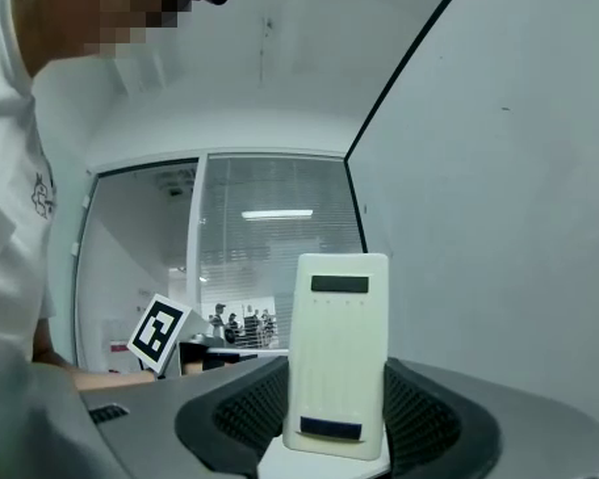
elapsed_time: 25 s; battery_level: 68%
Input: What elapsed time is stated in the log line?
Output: The stated elapsed time is 25 seconds.
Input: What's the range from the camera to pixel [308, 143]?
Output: About 1467 mm from the camera.
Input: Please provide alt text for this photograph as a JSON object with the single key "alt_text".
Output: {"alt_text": "A pale rectangular object with dark strips near both ends, positioned between two black gripper fingers in a white-walled room"}
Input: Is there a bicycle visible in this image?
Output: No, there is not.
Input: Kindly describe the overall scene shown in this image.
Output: The view looks between two dark gripper fingers at a pale, upright rectangular object in a room with light walls. A person in a white shirt stands at the left near a white block bearing a black-and-white marker. Behind them is a glazed partition with blinds, through which several figures can be made out.
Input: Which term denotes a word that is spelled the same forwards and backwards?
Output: A palindrome.
